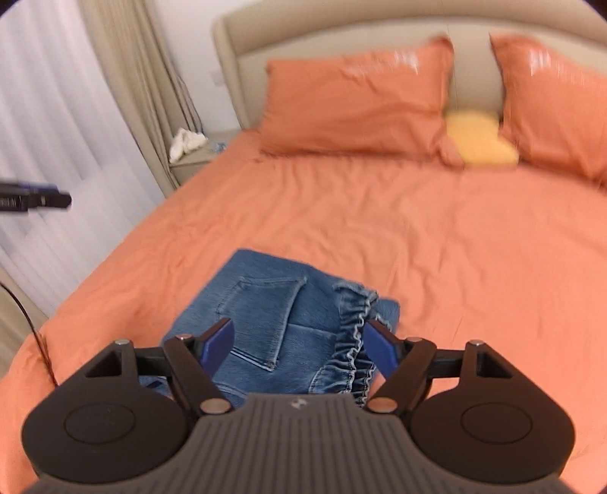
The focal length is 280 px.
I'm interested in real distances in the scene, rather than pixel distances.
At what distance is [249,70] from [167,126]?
21.35 inches

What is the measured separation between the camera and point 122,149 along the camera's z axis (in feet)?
3.503

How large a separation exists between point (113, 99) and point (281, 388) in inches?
53.93

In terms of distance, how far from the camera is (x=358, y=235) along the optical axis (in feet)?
1.726

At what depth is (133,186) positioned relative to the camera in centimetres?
119.0

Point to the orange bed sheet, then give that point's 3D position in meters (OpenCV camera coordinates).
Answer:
[455, 243], at (0.260, -0.026, 0.442)

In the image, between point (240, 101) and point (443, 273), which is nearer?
point (443, 273)

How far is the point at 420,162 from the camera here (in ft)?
2.068

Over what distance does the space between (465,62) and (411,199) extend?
487 millimetres

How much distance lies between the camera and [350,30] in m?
0.686

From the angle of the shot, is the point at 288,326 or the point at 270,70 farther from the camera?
the point at 270,70

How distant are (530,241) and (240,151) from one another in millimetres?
947

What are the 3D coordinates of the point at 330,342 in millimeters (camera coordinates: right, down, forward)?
(29, 101, 324)

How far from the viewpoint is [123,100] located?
878 mm

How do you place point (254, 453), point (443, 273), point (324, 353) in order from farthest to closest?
point (443, 273) → point (324, 353) → point (254, 453)

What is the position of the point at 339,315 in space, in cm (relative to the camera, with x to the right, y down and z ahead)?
(4.1, 7.0, 34.1)

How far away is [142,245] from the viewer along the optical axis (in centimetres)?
70.8

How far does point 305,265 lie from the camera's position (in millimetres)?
411
